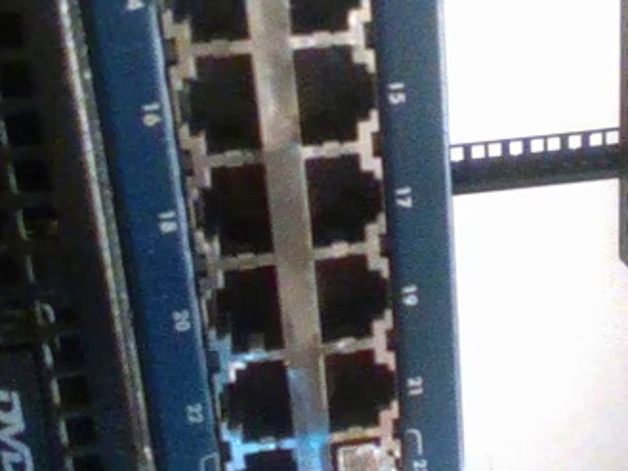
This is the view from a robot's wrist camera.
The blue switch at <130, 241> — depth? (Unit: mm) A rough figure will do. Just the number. 153
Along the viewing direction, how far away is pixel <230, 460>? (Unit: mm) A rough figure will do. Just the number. 166
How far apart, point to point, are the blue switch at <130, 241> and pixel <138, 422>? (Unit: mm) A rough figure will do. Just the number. 24
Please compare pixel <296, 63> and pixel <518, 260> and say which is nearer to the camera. pixel <296, 63>
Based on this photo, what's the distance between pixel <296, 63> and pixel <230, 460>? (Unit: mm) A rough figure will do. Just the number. 57
